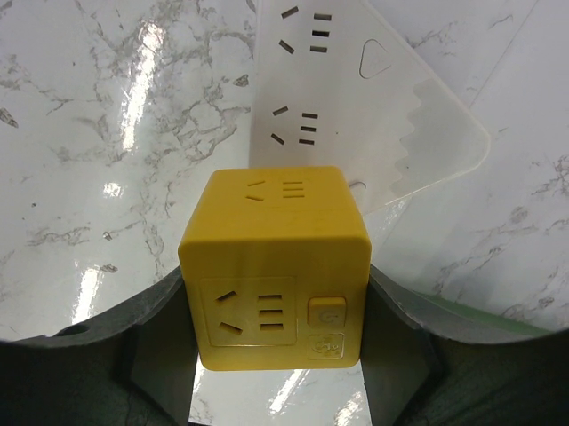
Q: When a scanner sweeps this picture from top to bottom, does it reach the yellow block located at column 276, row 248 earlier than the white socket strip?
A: No.
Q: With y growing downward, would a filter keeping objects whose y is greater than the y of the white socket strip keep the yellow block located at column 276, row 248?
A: Yes.
